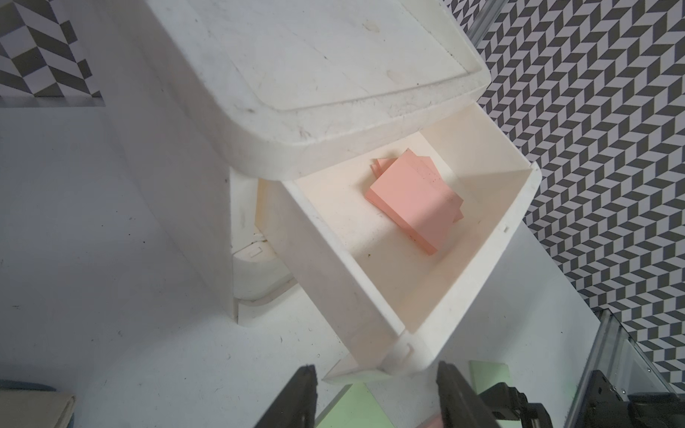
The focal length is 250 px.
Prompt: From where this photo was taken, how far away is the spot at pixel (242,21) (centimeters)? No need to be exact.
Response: The depth is 15 cm.

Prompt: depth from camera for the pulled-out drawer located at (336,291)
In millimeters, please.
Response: I'd say 123 mm.

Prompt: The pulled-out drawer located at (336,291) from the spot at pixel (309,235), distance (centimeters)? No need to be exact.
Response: ~3 cm

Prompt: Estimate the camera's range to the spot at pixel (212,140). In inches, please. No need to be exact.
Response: About 4 in.

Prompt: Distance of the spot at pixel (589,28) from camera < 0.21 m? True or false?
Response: False

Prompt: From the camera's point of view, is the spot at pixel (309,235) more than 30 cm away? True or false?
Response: False

